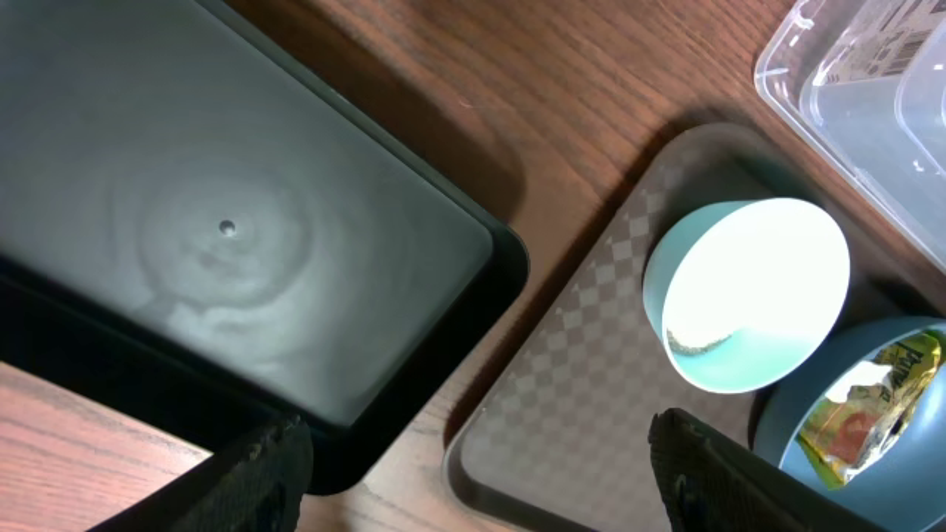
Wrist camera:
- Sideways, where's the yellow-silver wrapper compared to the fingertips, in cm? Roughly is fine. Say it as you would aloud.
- Right: twenty-six centimetres
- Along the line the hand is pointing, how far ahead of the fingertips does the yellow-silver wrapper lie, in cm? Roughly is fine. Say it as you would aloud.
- Seventeen centimetres
